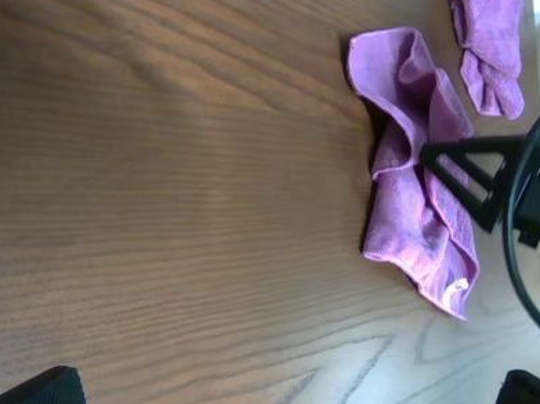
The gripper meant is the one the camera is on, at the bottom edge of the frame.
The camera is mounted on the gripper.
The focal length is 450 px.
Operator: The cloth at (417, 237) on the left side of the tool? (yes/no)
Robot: No.
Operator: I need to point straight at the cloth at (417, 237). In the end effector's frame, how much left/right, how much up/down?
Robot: The gripper should go 4.5 in right and 4.1 in down.
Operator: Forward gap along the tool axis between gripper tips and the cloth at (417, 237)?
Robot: Roughly 11.0 in ahead of the tips.
